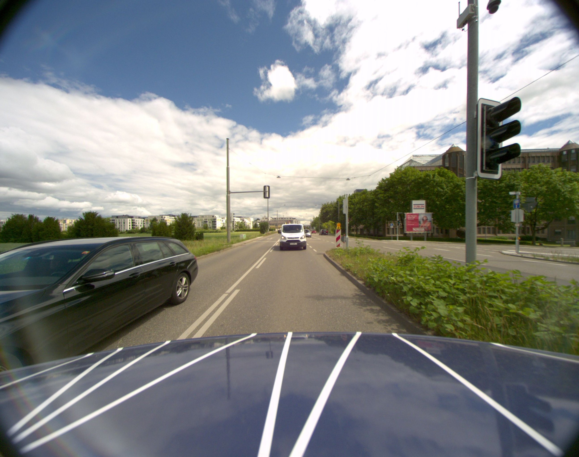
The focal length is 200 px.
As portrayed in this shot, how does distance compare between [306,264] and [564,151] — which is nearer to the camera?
[306,264]

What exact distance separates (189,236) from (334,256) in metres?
29.3

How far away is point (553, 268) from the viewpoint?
330 inches

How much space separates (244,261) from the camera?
10837 mm

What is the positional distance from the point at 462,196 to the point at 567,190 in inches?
434

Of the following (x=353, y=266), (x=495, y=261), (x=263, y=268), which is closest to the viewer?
(x=353, y=266)

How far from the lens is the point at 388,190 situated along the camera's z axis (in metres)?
44.4

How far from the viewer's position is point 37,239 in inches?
1344

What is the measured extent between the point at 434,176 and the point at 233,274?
40.0 metres

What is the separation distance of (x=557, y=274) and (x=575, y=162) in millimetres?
78676

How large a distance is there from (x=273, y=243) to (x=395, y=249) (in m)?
12.5

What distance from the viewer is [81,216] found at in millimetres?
33707

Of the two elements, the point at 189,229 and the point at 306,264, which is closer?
the point at 306,264

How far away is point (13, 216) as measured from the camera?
34.4 meters

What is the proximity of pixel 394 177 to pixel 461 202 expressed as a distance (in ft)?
43.6

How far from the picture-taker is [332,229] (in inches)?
2813

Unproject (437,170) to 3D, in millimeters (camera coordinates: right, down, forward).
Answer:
(25199, -10281, 34776)

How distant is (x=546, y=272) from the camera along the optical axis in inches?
292

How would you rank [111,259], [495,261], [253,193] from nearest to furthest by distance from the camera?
[111,259] → [495,261] → [253,193]

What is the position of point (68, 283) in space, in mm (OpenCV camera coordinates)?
(-3343, 798, 3061)

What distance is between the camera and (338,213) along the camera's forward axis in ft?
215

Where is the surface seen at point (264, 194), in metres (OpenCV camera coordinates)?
(-2.75, -3.80, 21.22)
